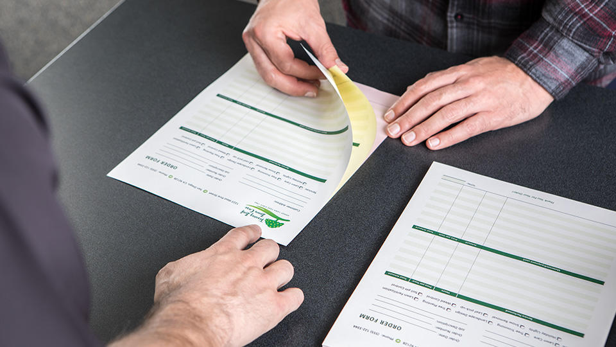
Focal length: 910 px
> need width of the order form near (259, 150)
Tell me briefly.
That'd be about 20.1 centimeters.
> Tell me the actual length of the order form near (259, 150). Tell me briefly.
It's 29.5 centimeters long.
